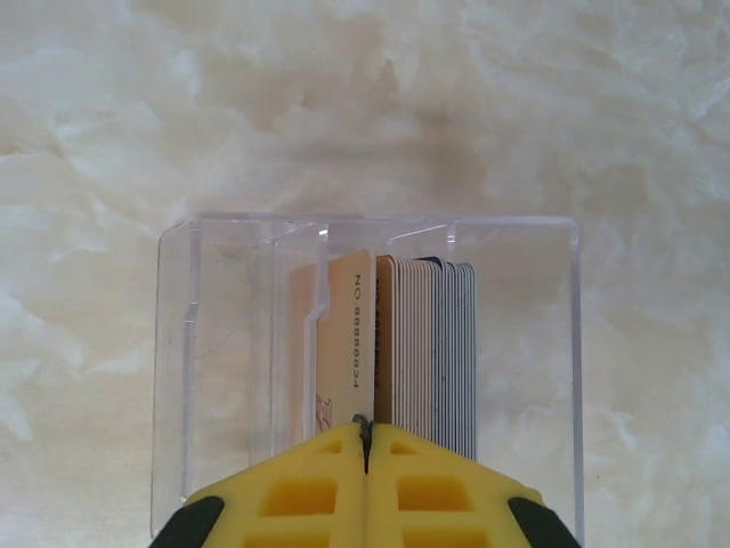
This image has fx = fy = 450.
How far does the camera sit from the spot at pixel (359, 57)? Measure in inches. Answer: 6.9 in
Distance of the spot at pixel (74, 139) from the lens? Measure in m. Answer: 0.152 m
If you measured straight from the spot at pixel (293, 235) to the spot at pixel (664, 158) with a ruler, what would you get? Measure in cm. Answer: 17.4 cm
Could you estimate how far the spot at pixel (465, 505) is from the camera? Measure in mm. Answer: 66 mm
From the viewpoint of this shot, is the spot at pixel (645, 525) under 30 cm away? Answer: Yes
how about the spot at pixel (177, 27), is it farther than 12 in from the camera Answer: No
